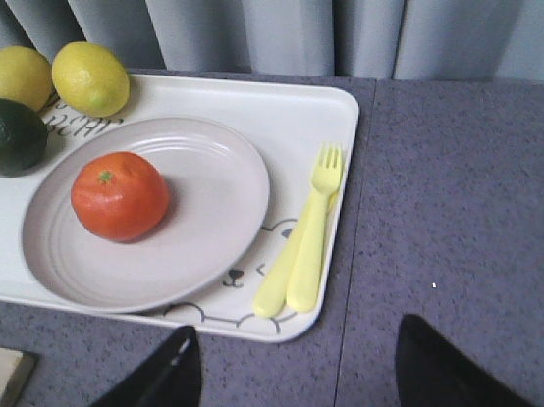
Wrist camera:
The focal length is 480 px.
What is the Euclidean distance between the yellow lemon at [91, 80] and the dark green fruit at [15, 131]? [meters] 0.08m
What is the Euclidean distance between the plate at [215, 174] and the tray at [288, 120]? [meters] 0.09m
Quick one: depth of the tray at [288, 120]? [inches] 18in
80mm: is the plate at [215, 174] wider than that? yes
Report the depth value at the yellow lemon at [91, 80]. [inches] 17in
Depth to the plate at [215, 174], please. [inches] 17in
